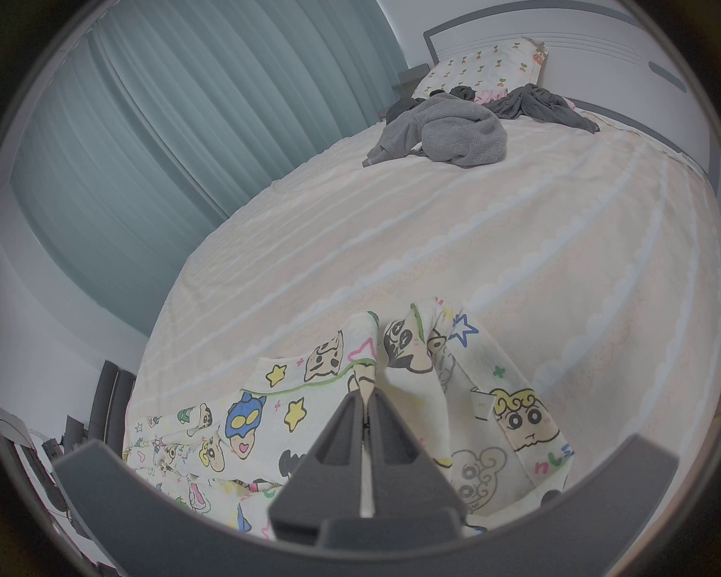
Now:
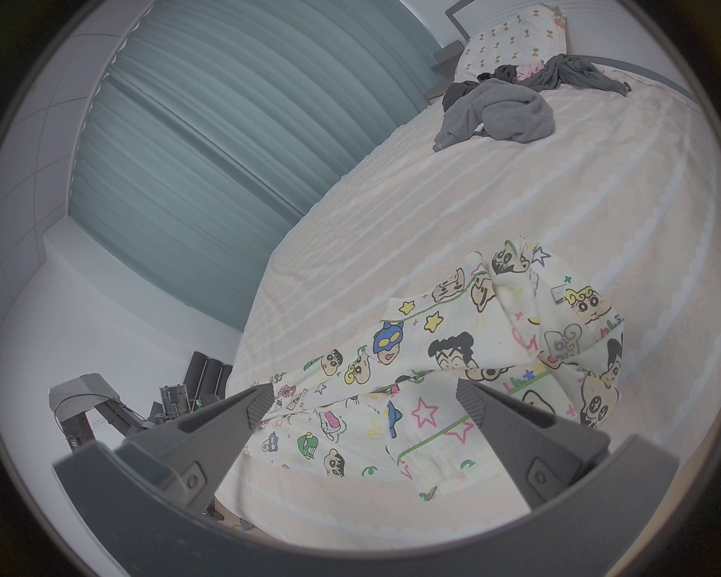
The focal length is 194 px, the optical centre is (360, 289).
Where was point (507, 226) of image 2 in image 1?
[422, 275]
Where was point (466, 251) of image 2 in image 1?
[360, 304]
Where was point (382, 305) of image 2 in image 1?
[254, 360]
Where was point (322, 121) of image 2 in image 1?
[266, 118]
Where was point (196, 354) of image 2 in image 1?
[107, 364]
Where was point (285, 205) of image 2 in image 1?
[210, 203]
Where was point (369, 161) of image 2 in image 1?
[302, 169]
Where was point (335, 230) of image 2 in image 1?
[243, 243]
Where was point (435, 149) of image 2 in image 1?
[364, 164]
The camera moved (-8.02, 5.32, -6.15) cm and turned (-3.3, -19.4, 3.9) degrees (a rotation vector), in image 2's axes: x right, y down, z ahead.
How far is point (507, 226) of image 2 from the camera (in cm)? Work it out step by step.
In image 1: (422, 275)
Lens distortion: too large to triangulate
Depth by eye ≈ 21.1 cm
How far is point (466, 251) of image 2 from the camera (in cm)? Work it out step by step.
In image 1: (360, 304)
Lens distortion: too large to triangulate
Depth by eye ≈ 24.2 cm
